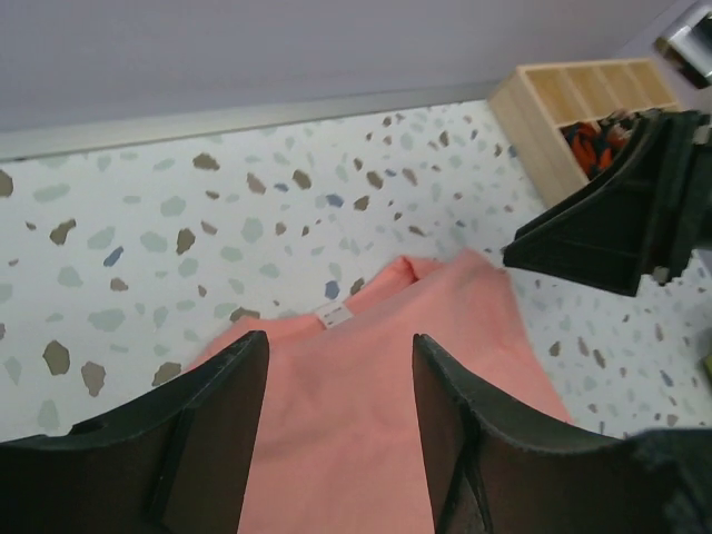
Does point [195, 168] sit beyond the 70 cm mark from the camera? No
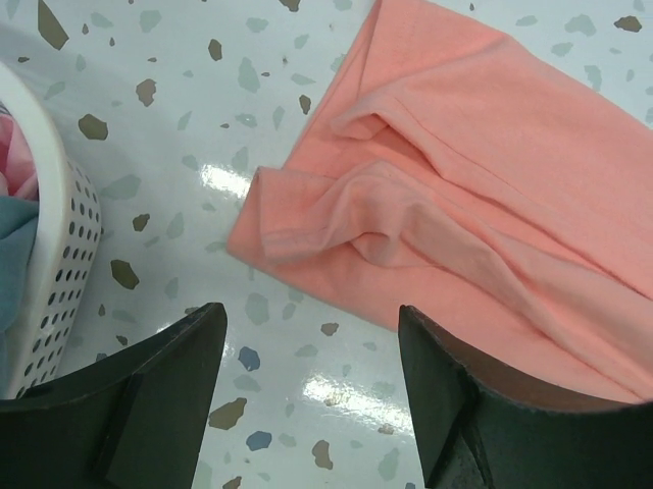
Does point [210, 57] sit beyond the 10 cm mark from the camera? Yes
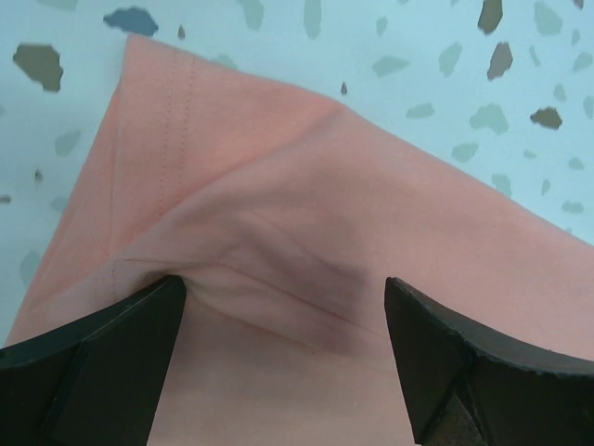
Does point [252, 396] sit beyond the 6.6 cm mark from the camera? Yes
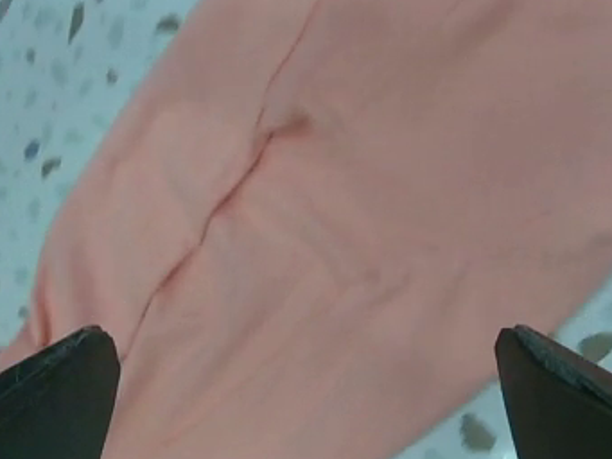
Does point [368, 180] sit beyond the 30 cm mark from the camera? Yes
